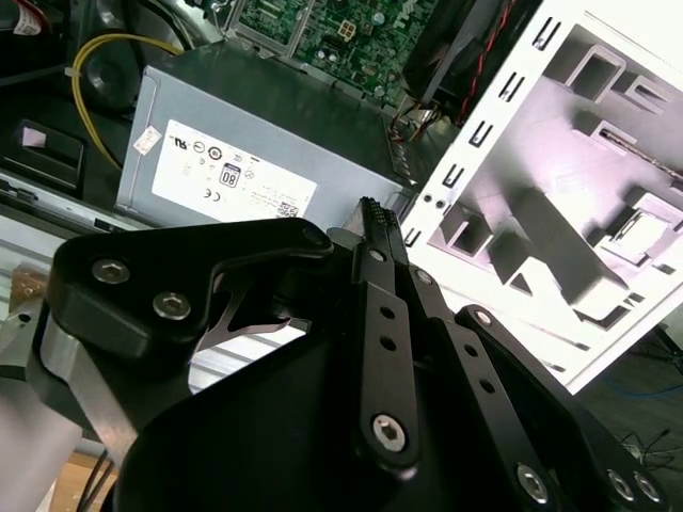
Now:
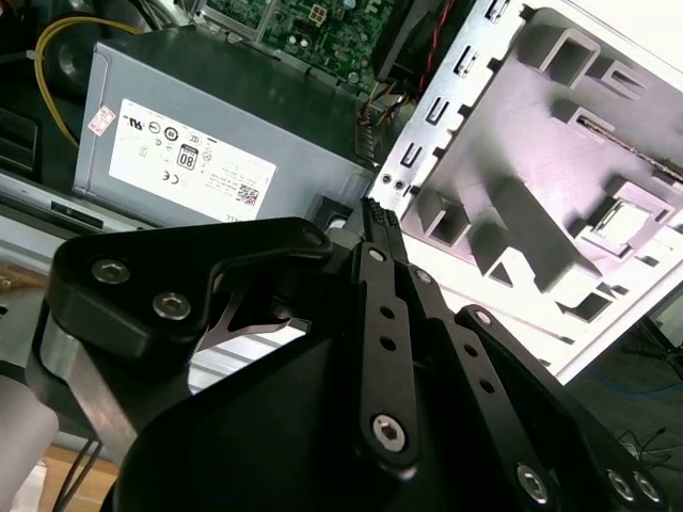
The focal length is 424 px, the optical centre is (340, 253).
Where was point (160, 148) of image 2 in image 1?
[203, 167]
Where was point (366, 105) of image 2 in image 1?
[395, 119]
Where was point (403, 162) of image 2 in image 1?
[445, 183]
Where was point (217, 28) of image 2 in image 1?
[249, 44]
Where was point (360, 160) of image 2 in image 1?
[398, 178]
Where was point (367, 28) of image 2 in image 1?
[394, 42]
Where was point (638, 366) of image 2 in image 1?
[642, 368]
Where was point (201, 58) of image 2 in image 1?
[239, 76]
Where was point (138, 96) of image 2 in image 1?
[184, 117]
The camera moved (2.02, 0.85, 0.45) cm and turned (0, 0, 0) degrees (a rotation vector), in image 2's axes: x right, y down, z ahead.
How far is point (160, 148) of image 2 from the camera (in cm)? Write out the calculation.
Match in image 1: (203, 167)
Lens distortion: small
Corrected for the turn = (203, 167) rotated by (0, 0, 0) degrees = (203, 167)
Parallax in x = 203 - 160 = 43 px
Pixels from centre = 203 - 340 = -137 px
Depth = (focal length · move right - pixels from centre · move ahead) / parallax = (424 · 2.02 - (-137) · 0.45) / 43 = (856.48 - (-61.65)) / 43 = 918.13 / 43 = 21.4 cm
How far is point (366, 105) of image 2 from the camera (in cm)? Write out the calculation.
Match in image 1: (395, 119)
Lens distortion: small
Corrected for the turn = (395, 119) rotated by (0, 0, 0) degrees = (395, 119)
Parallax in x = 395 - 366 = 29 px
Pixels from centre = 395 - 340 = 55 px
Depth = (focal length · move right - pixels from centre · move ahead) / parallax = (424 · 2.02 - 55 · 0.45) / 29 = (856.48 - 24.75) / 29 = 831.73 / 29 = 28.7 cm
